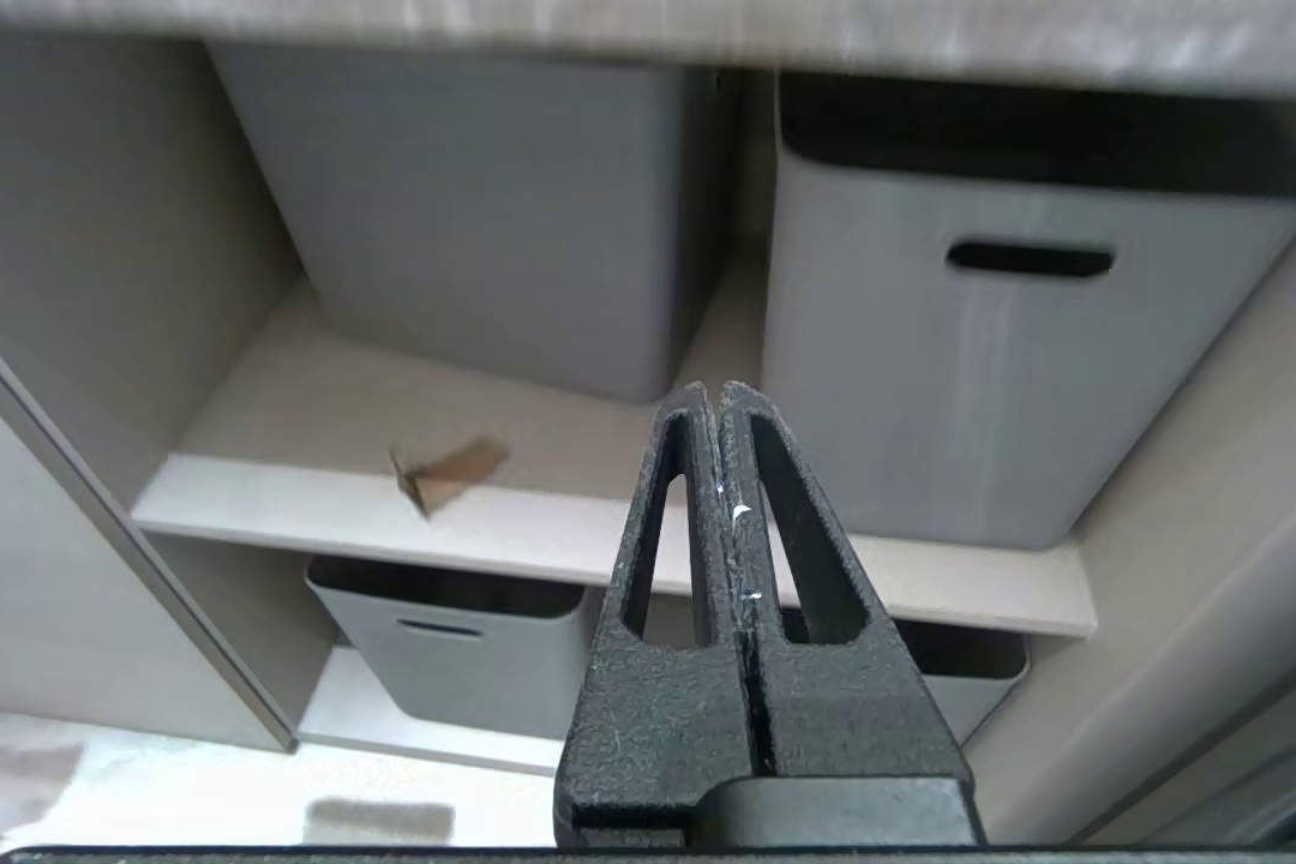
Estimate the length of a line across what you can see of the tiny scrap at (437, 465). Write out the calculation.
True span ≈ 7.6 cm
Endpoints: (402, 489), (480, 437)
Span in the image = √((480 - 402)² + (489 - 437)²) = 94 px
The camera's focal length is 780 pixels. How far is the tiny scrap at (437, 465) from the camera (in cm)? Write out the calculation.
Distance from the camera = focal length × true span / span in the image = 780 × 7.6 / 94 = 63.1 cm
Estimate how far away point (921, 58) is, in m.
0.229
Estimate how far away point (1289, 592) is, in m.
0.417
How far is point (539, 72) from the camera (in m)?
0.454
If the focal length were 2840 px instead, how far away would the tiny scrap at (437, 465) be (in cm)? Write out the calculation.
Distance from the camera = focal length × true span / span in the image = 2840 × 7.6 / 94 = 229.6 cm
